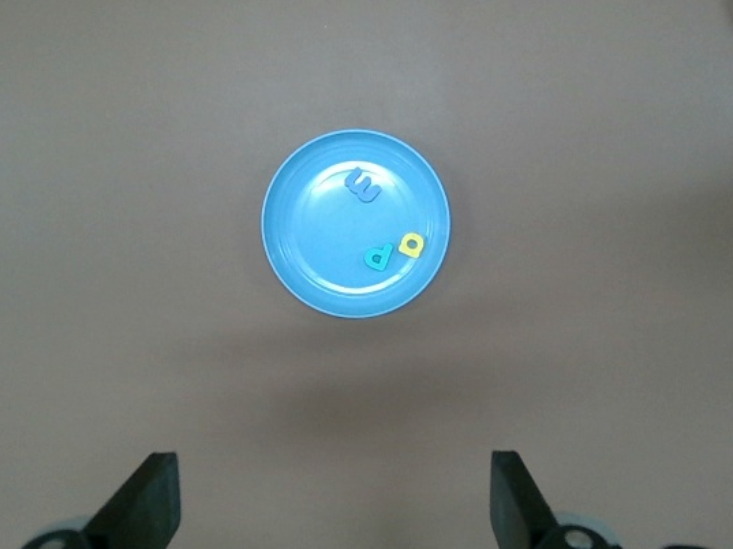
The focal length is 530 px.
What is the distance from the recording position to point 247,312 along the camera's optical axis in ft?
1.943

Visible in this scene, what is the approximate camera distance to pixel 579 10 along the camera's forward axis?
0.549 metres

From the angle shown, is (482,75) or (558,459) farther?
(558,459)

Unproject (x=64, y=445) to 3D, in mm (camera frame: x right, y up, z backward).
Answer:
(-347, -197, -611)

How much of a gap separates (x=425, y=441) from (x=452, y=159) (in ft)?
1.060

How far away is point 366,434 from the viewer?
0.614m

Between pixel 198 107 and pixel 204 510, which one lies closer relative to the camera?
pixel 198 107

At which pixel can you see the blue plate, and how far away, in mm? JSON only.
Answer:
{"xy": [355, 221], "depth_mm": 573}

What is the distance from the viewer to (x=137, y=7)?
54.3cm

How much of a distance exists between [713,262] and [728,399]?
164mm

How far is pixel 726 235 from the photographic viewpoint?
1.928 feet

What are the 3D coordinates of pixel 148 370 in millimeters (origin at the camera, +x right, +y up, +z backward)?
(-247, -109, -600)

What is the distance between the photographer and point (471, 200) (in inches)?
22.73

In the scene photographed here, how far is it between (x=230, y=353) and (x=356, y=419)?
16.4 centimetres

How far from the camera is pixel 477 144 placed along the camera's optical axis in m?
0.569

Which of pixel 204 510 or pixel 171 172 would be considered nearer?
pixel 171 172

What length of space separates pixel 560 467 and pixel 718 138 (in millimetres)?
413

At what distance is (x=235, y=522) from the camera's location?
0.628m
